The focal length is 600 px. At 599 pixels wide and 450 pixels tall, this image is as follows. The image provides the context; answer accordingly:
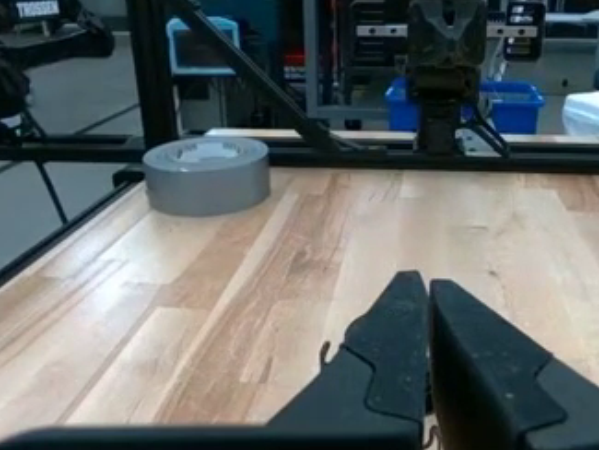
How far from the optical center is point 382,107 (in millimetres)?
2712

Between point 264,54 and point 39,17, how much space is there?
6.112ft

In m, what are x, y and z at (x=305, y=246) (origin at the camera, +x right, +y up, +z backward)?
(0.007, -0.019, -0.556)

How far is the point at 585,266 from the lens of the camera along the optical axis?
1.606 ft

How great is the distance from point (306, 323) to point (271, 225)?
0.601 feet

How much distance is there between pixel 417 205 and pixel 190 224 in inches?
9.29

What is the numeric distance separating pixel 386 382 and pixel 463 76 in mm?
680

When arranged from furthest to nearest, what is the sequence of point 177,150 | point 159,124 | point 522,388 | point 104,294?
point 159,124 → point 177,150 → point 104,294 → point 522,388

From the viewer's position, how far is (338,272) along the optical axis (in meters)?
0.507

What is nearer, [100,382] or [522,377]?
[522,377]

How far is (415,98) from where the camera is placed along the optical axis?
720mm

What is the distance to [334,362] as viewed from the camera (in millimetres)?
73

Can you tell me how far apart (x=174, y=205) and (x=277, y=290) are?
0.204 m

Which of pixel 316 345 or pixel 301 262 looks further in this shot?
pixel 301 262

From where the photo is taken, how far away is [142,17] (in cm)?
73.4

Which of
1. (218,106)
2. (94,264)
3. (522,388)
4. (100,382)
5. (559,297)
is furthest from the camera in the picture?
(218,106)

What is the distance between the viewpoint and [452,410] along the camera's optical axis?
0.273 feet

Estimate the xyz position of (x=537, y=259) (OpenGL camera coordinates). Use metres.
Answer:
(0.209, -0.030, -0.506)

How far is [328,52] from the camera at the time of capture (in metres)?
2.782

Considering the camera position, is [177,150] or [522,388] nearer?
[522,388]

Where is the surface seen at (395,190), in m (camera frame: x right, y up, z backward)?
(0.111, 0.039, -0.675)

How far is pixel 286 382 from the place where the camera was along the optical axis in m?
0.379

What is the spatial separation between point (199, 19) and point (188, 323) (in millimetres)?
428
